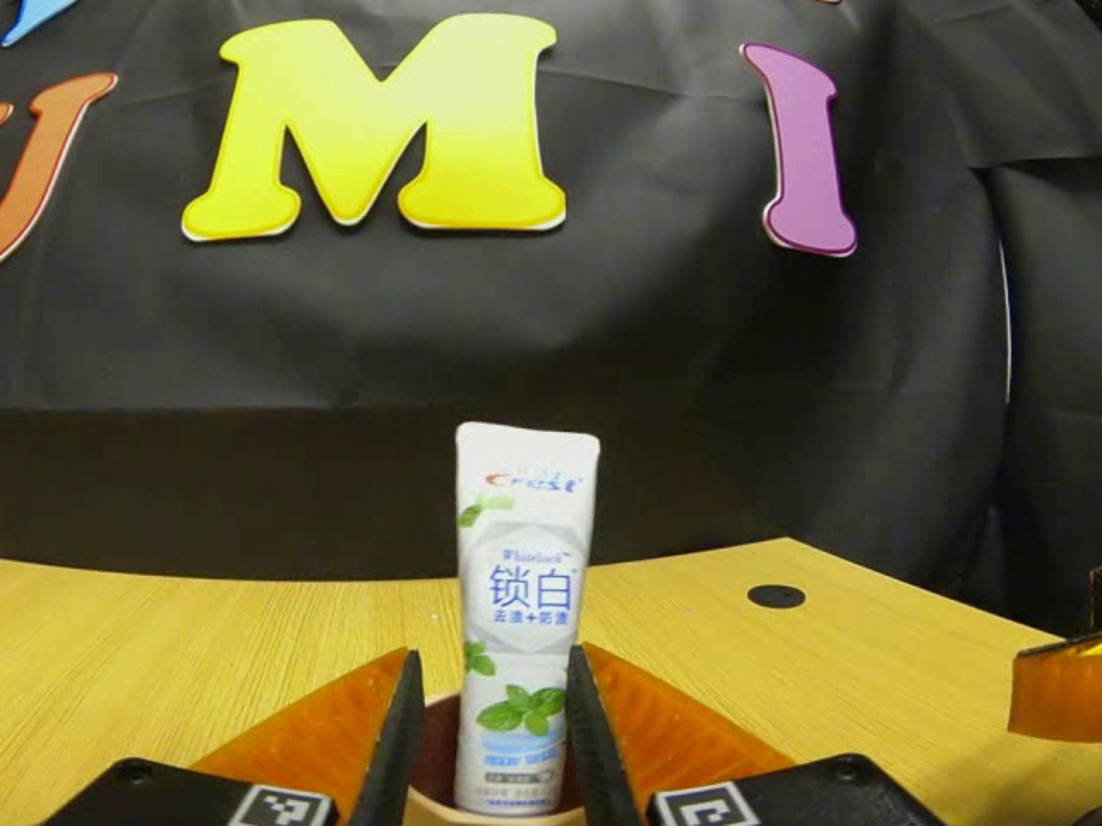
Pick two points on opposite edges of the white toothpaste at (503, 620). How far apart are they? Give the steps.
True size ≈ 2.9 cm
Opposite edges: (461, 620), (580, 621)
Size in pixels = √((580 - 461)² + (621 - 620)²) = 119 px
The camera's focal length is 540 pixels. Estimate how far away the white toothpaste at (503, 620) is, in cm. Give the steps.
Depth = focal length · true size / size in pixels = 540 · 2.9 / 119 = 13.2 cm
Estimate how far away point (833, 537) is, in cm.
53.5
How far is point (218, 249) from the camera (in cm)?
39.0
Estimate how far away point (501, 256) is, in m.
0.429
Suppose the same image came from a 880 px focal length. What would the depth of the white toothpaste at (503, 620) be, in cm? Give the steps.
Depth = focal length · true size / size in pixels = 880 · 2.9 / 119 = 21.4 cm
